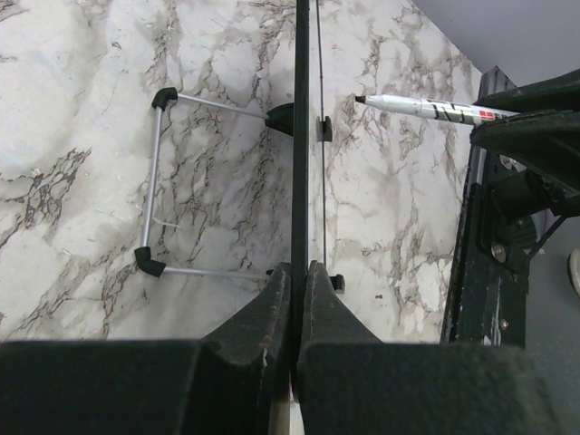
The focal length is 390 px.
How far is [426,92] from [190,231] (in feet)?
1.40

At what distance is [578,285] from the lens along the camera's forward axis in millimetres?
586

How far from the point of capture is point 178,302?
292mm

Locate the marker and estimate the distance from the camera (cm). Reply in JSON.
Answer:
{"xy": [431, 109], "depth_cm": 19.6}

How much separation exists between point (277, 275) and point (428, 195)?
1.338ft

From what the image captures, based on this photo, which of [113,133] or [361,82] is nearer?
[113,133]

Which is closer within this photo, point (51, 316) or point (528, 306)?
point (51, 316)

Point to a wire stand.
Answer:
(150, 181)

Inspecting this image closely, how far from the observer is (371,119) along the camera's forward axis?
480 mm

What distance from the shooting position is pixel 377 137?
0.47 m

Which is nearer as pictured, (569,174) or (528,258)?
(569,174)

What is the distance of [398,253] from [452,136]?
246 mm

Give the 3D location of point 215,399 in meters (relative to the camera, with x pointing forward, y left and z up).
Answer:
(0.039, 0.007, -0.018)

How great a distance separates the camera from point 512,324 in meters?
0.48

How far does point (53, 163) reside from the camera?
282 millimetres

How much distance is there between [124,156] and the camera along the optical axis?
1.014 feet

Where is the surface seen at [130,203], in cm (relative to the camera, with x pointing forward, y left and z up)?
(29.9, 11.7, 1.0)

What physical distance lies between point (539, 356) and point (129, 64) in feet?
1.90

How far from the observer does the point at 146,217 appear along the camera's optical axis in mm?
300
